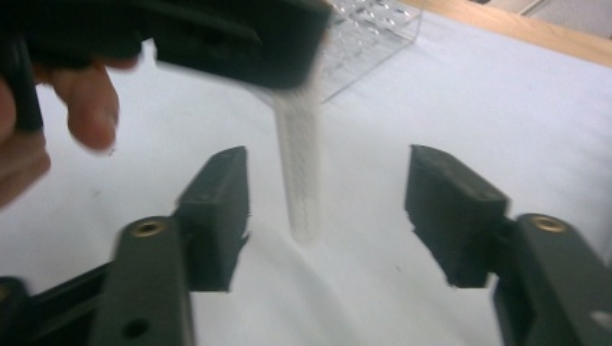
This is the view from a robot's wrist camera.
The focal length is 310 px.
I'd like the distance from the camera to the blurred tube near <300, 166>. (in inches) 4.7
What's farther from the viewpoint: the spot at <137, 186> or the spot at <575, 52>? spot at <575, 52>
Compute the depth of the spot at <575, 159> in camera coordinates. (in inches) 8.7
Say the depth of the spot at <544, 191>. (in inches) 8.1
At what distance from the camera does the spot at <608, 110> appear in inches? 9.8
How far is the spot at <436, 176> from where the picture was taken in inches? 3.4
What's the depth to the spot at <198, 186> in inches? 3.2
